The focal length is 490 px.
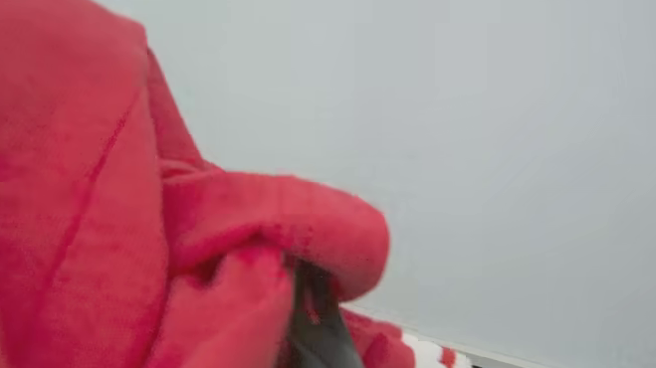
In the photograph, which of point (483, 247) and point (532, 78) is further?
point (483, 247)

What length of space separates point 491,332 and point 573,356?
11.6 centimetres

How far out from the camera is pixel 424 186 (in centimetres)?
72.6

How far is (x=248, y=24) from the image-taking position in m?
0.777

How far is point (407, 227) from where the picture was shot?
2.508 feet

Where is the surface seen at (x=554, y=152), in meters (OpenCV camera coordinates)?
(0.274, -0.037, 0.619)

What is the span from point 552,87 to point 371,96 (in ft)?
0.765

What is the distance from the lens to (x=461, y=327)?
0.783 meters

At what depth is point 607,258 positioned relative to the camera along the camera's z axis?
632 mm

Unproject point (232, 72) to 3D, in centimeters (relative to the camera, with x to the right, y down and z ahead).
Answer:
(-16.3, -18.7, 82.9)

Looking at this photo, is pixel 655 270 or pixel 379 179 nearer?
pixel 655 270

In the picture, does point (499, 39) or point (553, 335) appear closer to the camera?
point (499, 39)

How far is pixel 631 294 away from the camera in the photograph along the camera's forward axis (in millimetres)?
633

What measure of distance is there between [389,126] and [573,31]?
0.252 m

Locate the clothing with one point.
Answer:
(1, 230)

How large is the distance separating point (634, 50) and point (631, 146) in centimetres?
10.6

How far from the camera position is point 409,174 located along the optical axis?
2.401ft

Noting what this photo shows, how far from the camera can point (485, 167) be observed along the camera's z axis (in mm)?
671
